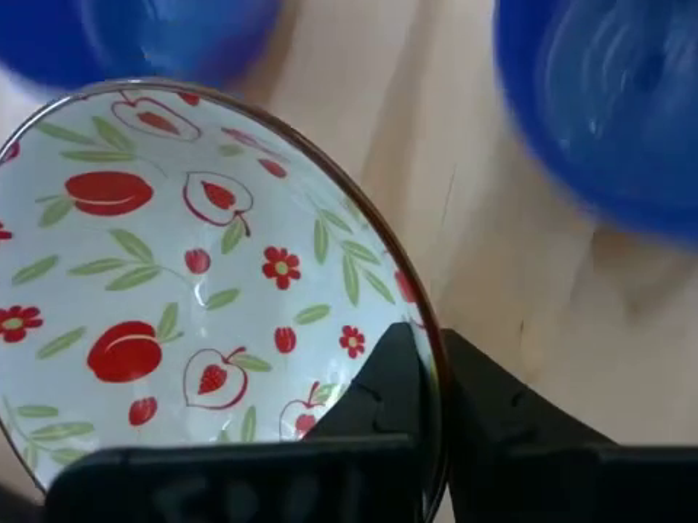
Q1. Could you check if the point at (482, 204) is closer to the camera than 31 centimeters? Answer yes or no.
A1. Yes.

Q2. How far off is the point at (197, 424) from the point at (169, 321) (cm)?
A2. About 3.5 centimeters.

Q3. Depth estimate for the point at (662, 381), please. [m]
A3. About 0.196 meters.

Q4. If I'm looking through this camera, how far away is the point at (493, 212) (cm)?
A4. About 20.7 centimeters.

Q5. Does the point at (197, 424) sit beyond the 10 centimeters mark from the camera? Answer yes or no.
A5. Yes.

